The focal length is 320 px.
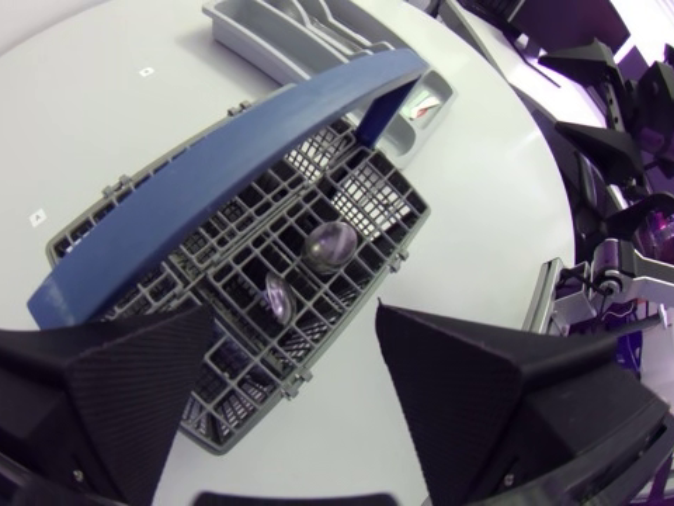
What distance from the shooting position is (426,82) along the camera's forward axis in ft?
1.650

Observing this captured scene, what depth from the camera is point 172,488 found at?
19.1 cm

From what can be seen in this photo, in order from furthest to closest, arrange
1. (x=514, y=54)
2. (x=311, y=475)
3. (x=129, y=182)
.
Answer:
(x=514, y=54) > (x=311, y=475) > (x=129, y=182)

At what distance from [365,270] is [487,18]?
1.396m

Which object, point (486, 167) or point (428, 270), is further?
point (486, 167)

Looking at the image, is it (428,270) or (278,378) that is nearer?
(278,378)

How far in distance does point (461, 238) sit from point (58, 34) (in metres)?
0.703

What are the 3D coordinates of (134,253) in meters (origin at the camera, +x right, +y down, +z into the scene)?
(-0.046, 0.001, 0.062)

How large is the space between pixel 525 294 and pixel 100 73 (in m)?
0.690

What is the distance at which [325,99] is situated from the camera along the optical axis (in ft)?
0.302

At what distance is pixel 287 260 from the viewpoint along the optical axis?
0.176m

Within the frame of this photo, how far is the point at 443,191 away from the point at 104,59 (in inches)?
20.28

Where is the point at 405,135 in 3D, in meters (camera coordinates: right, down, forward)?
(0.096, -0.156, 0.405)

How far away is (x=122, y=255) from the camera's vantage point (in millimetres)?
61

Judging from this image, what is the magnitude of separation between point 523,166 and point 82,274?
0.702 meters

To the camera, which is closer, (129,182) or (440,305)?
(129,182)

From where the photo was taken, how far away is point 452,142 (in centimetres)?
48.1

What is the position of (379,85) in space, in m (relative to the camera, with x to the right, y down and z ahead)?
(0.018, -0.062, 0.108)

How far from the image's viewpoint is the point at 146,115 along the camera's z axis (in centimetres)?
29.1

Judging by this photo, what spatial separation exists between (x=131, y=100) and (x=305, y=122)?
0.340 meters

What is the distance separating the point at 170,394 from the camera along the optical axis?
72 mm

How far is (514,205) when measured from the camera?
0.496m

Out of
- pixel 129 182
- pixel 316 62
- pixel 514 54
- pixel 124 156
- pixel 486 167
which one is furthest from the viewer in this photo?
pixel 514 54
